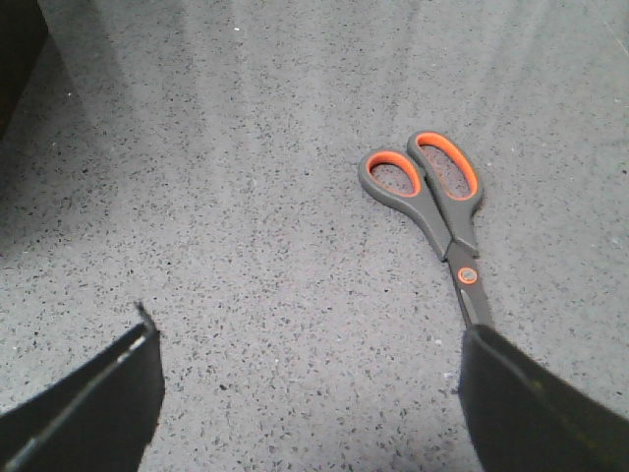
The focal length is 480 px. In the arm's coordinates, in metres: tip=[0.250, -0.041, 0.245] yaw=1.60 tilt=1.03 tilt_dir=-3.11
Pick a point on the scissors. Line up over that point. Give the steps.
Scissors: pixel (442, 213)
Going straight down, the gripper lands: below the image
Error right in the image ≈ 0.081 m
Error up in the image ≈ 0.148 m
Image right, in the arm's axes = (cos(yaw), sin(yaw)) = (cos(1.60), sin(1.60)) = (-0.029, 1.000)
Image up, in the arm's axes = (-sin(yaw), cos(yaw)) = (-1.000, -0.029)
Move = error right * image right + error up * image up = 0.081 * (-0.029, 1.000) + 0.148 * (-1.000, -0.029) = (-0.150, 0.077) m
Target = tip + move = (0.250, -0.041) + (-0.150, 0.077) = (0.100, 0.036) m
Length of the move = sqrt((-0.150)^2 + 0.077^2) = 0.169 m
Already lined up (within 0.02 m)? 0.169 >= 0.02, so no
